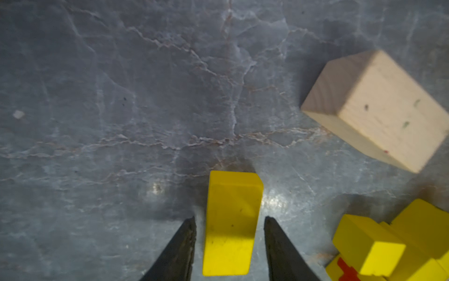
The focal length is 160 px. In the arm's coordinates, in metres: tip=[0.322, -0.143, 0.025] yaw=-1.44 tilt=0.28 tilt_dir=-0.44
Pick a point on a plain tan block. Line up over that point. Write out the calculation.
Plain tan block: at (374, 109)
Where the gripper would land: (226, 227)
Gap right in the picture ≈ 0.062 m
Gap up in the picture ≈ 0.066 m
Picture right, in the arm's axes = (cos(yaw), sin(yaw)) = (cos(-1.44), sin(-1.44)) = (0.130, -0.991)
Picture up, in the arm's axes = (-sin(yaw), cos(yaw)) = (0.991, 0.130)
Move = gap right × picture right + gap up × picture up = 0.062 × (0.130, -0.991) + 0.066 × (0.991, 0.130) = (0.073, -0.053) m
Target = tip + move = (0.322, -0.143) + (0.073, -0.053) = (0.395, -0.196) m
Length of the move = √(0.073² + (-0.053)²) = 0.090 m
Lined up before the move (within 0.02 m)? 0.090 ≥ 0.02, so no
